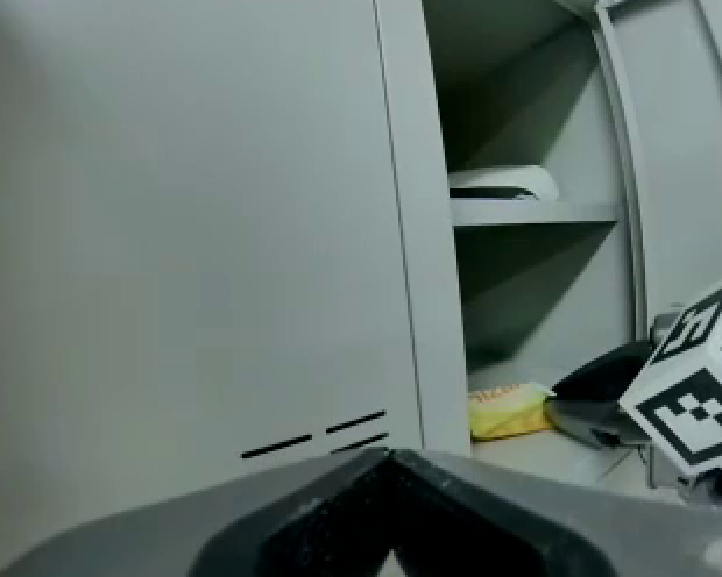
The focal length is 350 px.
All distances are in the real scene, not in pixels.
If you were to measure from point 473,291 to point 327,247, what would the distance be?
486mm

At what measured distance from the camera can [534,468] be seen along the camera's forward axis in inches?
9.75

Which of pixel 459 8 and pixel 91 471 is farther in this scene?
pixel 459 8

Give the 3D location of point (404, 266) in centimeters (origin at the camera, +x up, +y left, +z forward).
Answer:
(1.0, -2.0, 15.8)

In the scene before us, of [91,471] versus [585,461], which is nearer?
[91,471]

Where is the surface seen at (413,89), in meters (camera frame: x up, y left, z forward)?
(0.100, -0.025, 0.159)

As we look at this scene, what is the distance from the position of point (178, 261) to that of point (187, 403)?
5.1cm

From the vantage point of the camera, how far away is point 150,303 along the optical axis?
0.371 feet

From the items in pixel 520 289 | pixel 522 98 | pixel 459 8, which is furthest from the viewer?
pixel 520 289

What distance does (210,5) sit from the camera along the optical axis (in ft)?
0.381

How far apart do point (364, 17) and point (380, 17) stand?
0.033 feet

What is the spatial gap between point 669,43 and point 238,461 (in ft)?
1.493

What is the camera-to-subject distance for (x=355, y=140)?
0.480 feet

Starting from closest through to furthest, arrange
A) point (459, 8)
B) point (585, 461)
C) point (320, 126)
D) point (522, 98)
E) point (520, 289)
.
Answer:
point (320, 126) → point (585, 461) → point (459, 8) → point (522, 98) → point (520, 289)

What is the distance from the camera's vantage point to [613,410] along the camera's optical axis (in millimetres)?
203

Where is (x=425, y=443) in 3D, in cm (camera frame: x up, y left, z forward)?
(-7.7, -3.1, 16.4)

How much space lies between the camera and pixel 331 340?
0.143 m

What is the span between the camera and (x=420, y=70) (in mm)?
161

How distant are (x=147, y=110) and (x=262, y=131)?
4.3cm

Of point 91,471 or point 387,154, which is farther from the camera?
point 387,154

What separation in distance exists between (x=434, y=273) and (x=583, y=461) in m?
0.230

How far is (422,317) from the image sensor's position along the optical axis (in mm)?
163

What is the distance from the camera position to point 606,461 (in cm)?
24.7
